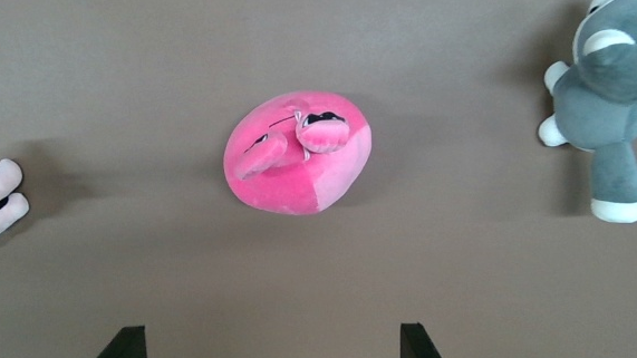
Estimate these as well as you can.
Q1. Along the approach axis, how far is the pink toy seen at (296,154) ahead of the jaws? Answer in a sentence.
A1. Projected onto the approach axis, the distance from the fingertips to the pink toy seen at (296,154) comes to 12.0 inches.

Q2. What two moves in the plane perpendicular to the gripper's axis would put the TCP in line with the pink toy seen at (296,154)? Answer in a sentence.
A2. Aligning the claw with the pink toy seen at (296,154) in the tool frame takes 0.3 inches right and 1.9 inches up.

